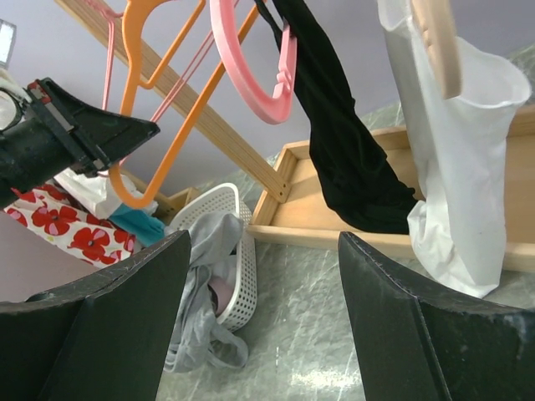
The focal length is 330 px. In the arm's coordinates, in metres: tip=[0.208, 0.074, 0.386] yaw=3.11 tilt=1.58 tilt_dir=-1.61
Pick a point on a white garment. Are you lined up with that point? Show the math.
White garment: at (457, 134)
Where the gripper would land if it went straight down: (464, 385)
Gap right in the image ≈ 0.099 m, after correcting for the viewing angle (in raw pixels, the point is left of the landing spot)
Gap up in the image ≈ 0.133 m
Image right, in the arm's axes = (cos(yaw), sin(yaw)) = (cos(3.11), sin(3.11)) = (-1.000, 0.032)
Image up, in the arm's axes = (-sin(yaw), cos(yaw)) = (-0.032, -1.000)
Move = gap right × image right + gap up × image up = 0.099 × (-1.000, 0.032) + 0.133 × (-0.032, -1.000) = (-0.103, -0.130) m
Goal = tip + move = (0.208, 0.074) + (-0.103, -0.130) = (0.105, -0.056) m
Distance to move = √((-0.103)² + (-0.130)²) = 0.166 m
Lined up (within 0.02 m)? 0.166 ≥ 0.02, so no
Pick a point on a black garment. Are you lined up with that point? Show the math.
Black garment: at (363, 190)
Where the gripper would land if it went straight down: (464, 385)
Gap right in the image ≈ -0.033 m
Gap up in the image ≈ 0.249 m
Image right, in the arm's axes = (cos(yaw), sin(yaw)) = (cos(3.11), sin(3.11)) = (-1.000, 0.032)
Image up, in the arm's axes = (-sin(yaw), cos(yaw)) = (-0.032, -1.000)
Move = gap right × image right + gap up × image up = -0.033 × (-1.000, 0.032) + 0.249 × (-0.032, -1.000) = (0.025, -0.250) m
Goal = tip + move = (0.208, 0.074) + (0.025, -0.250) = (0.233, -0.176) m
Distance to move = √(0.025² + (-0.250)²) = 0.251 m
Lined up (within 0.02 m)? 0.251 ≥ 0.02, so no
